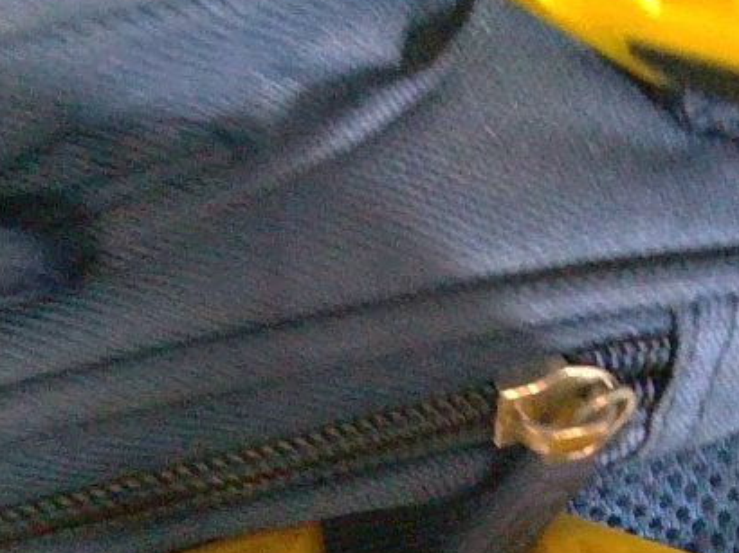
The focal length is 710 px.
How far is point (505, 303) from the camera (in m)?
0.074
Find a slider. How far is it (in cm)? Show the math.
Position in the image: (563, 407)
Edges: (565, 364), (565, 462)
Size in the image = 462 − 364 = 98 px
Real size ≈ 1.1 cm
Distance = focal length × real size / size in the image = 710 × 1.1 / 98 = 8.0 cm
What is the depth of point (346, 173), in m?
0.070
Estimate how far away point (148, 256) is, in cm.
6.9
